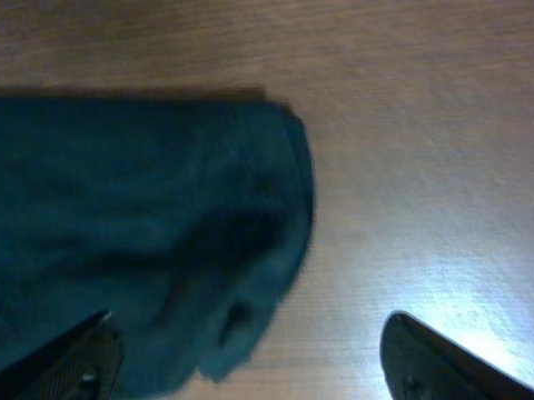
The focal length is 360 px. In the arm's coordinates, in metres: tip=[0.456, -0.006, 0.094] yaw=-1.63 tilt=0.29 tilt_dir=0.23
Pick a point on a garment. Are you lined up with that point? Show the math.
Garment: pixel (89, 206)
Going straight down, the gripper lands at: (267, 235)
Offset right in the picture ≈ -0.100 m
Offset up in the picture ≈ 0.014 m
Picture right, in the arm's axes = (cos(yaw), sin(yaw)) = (cos(-1.63), sin(-1.63)) = (-0.059, -0.998)
Picture up, in the arm's axes = (-sin(yaw), cos(yaw)) = (0.998, -0.059)
Move = offset right × picture right + offset up × picture up = -0.100 × (-0.059, -0.998) + 0.014 × (0.998, -0.059) = (0.020, 0.099) m
Target = tip + move = (0.456, -0.006) + (0.020, 0.099) = (0.476, 0.093) m
Length of the move = √(0.020² + 0.099²) = 0.101 m
Lined up (within 0.02 m)? 0.101 ≥ 0.02, so no
